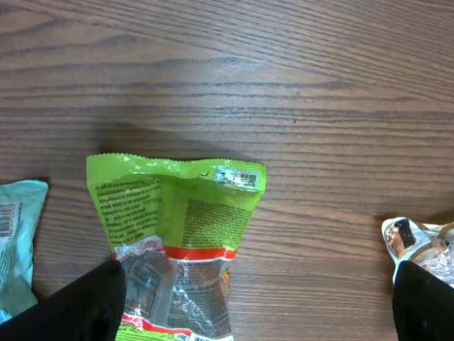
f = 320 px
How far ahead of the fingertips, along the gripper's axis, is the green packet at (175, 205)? The green packet at (175, 205) lies ahead of the gripper tips, along the gripper axis, by 134 millimeters.
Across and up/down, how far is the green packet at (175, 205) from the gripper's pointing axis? To center the green packet at (175, 205) on the tool axis, the gripper moves 61 millimeters to the left and 61 millimeters down.
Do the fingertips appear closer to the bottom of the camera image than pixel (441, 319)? No.
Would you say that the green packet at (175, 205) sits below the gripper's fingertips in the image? No.
